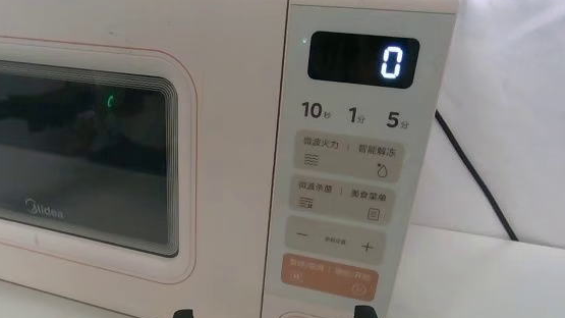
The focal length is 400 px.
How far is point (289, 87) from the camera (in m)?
0.215
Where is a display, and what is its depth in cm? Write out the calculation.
Pixel: (342, 57)
Edges: (310, 54), (415, 64)
Apparent span = √((415 − 310)² + (64 − 54)²) = 105 px
Real span ≈ 5.2 cm
Depth = focal length × real span / apparent span = 400 × 5.2 / 105 = 19.8 cm
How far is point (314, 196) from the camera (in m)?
0.233
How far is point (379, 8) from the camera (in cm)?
19.0
